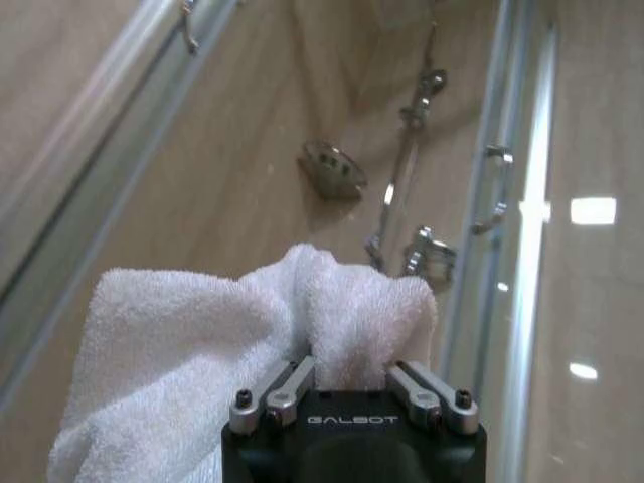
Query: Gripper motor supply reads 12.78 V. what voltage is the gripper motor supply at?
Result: The gripper motor supply is at 12.78 V.
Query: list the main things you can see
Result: gripper, white towel, shower fittings, metal-framed glass doors, tiled wall
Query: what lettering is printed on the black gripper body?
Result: GALBOT
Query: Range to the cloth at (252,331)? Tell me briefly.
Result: The camera is 19.2 cm from the cloth at (252,331).
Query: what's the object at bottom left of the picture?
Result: a white towel
